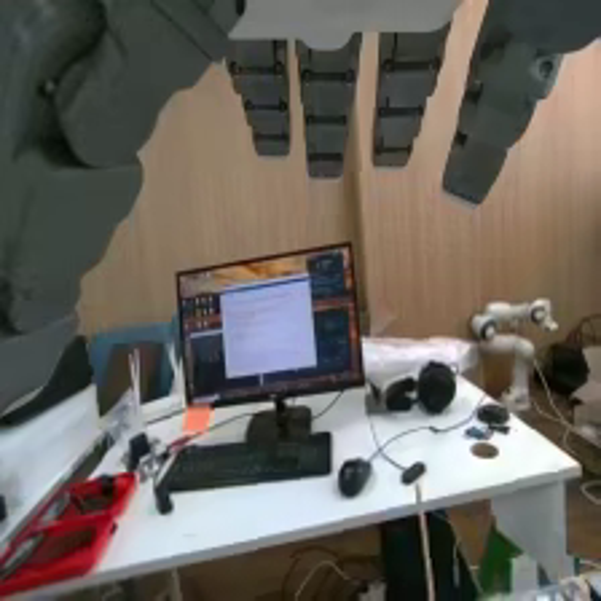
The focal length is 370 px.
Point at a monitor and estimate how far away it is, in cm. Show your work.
Position in the image: (283, 325)
Opposite edges: (182, 337), (358, 316)
Size in the image = √((358 - 182)² + (337 - 316)²) = 177 px
True size ≈ 52.2 cm
Depth = focal length × true size / size in the image = 370 × 52.2 / 177 = 109.1 cm
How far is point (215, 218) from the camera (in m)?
2.646
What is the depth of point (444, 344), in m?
1.195
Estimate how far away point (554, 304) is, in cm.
273.0
